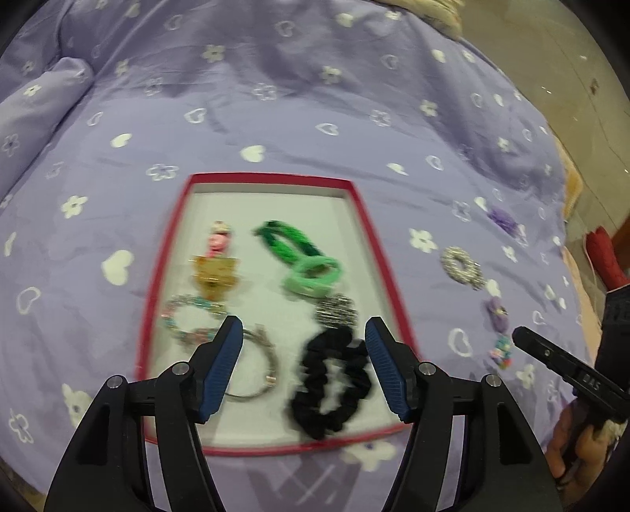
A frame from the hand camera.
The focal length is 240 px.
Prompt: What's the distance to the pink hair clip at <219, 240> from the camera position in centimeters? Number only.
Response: 23.4

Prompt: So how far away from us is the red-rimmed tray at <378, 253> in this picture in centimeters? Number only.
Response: 24.6

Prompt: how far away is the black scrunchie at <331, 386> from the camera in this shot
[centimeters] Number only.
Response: 16.5

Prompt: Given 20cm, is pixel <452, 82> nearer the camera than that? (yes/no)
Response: No

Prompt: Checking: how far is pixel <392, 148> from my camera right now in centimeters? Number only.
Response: 41.8

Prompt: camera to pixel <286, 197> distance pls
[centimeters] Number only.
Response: 30.9

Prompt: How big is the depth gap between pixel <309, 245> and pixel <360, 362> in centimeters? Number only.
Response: 8.1

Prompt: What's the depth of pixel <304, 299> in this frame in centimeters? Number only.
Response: 22.4

